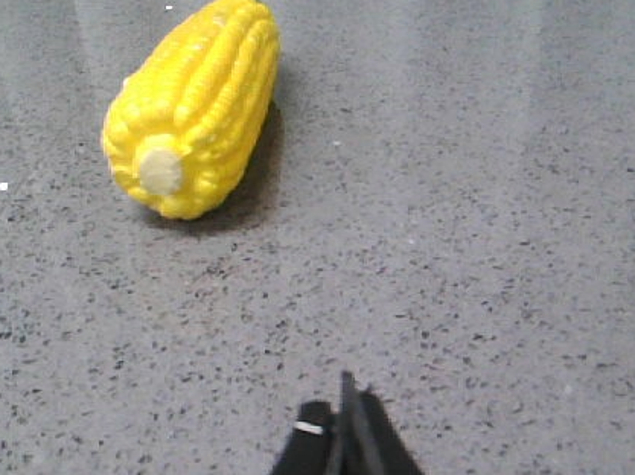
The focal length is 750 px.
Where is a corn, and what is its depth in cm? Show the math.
Pixel: (185, 122)
Edges: (142, 67), (257, 136)
Size in pixels = √((257 − 142)² + (136 − 67)²) = 134 px
Real size ≈ 4.6 cm
Distance from the camera = focal length × real size ÷ size in pixels = 750 × 4.6 ÷ 134 = 25.7 cm
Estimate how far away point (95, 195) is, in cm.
28.5
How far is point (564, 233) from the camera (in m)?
0.260
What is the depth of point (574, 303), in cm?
22.8
